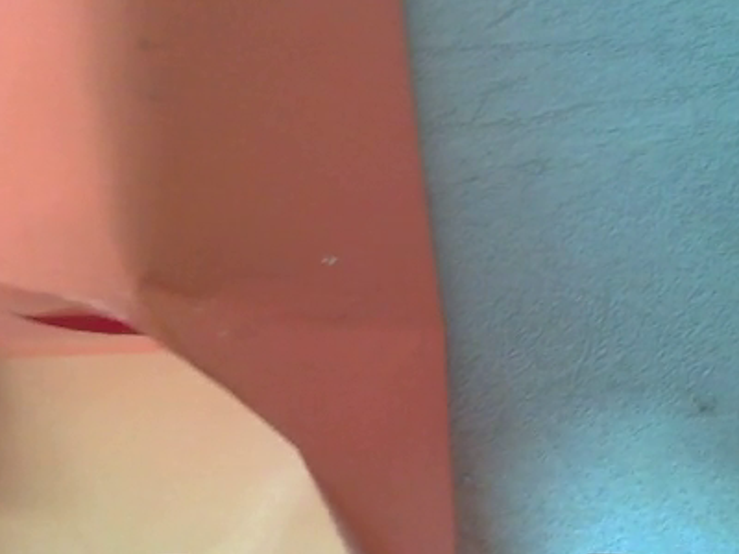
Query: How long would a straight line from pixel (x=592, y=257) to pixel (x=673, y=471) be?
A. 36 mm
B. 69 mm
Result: A
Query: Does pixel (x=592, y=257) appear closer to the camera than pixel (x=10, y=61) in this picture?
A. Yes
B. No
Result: B
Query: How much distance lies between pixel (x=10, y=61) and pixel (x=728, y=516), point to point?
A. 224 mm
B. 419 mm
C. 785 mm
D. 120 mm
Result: D
